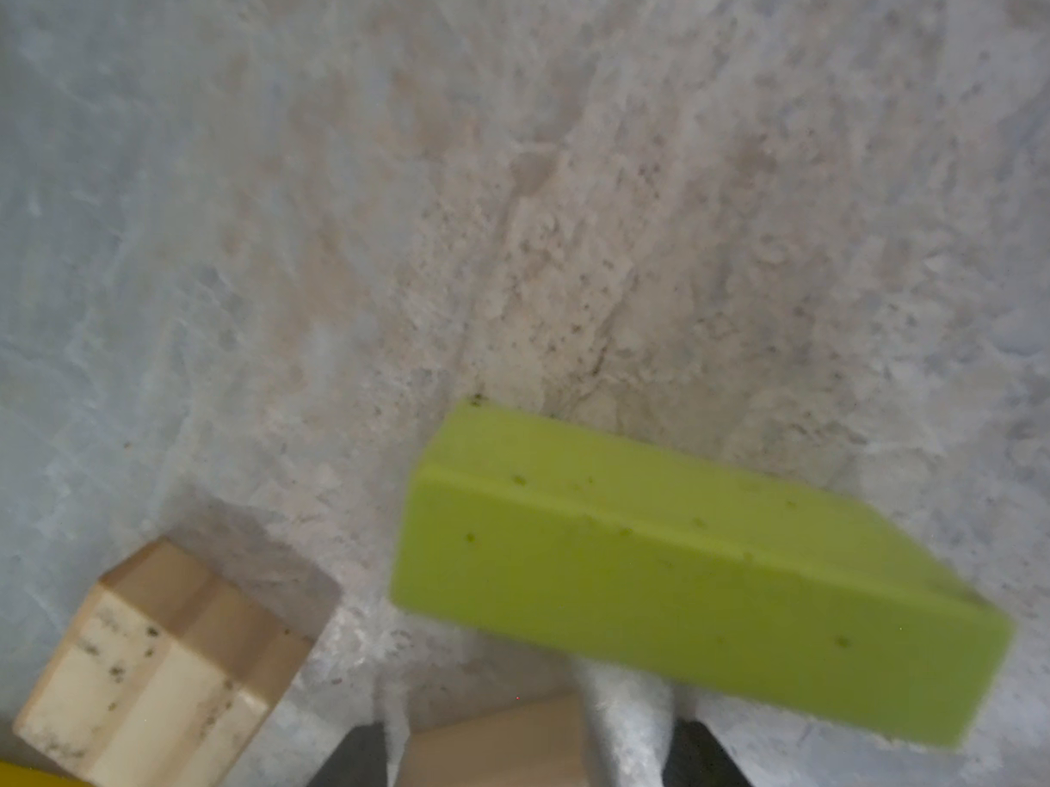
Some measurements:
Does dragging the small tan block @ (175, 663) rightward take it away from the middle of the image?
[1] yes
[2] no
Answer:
2
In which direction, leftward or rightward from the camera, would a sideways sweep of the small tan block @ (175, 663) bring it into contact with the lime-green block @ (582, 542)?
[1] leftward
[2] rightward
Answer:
2
